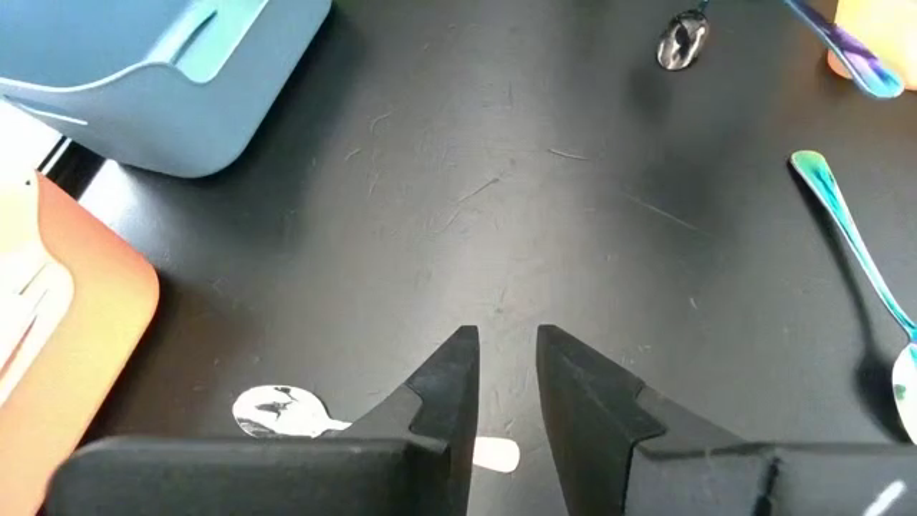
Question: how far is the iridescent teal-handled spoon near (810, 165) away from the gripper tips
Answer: 32.1 centimeters

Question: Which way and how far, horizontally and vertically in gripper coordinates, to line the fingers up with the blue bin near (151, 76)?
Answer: 20.1 centimeters to the left, 6.7 centimeters up

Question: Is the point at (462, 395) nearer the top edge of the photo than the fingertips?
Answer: no

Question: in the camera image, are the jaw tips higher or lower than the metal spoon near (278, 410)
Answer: higher

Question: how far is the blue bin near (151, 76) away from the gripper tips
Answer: 29.4 centimeters

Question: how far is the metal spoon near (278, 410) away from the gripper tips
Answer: 21.8 centimeters

